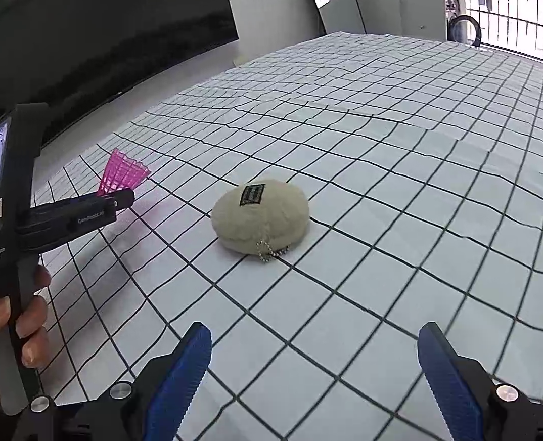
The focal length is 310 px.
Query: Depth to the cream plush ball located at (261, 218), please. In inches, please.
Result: 9 inches.
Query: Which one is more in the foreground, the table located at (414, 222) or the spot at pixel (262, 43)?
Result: The table located at (414, 222).
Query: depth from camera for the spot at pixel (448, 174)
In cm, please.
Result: 26 centimetres.
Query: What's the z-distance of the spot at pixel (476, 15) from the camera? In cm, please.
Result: 241 centimetres.
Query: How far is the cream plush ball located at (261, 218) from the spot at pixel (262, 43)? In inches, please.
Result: 73 inches.
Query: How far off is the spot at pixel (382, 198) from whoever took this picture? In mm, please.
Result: 257 millimetres.
